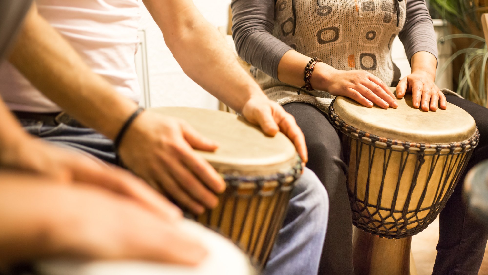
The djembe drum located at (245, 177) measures 0.280 metres across.
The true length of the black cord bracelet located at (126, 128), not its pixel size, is 0.076 metres.
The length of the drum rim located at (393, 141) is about 0.338 metres.
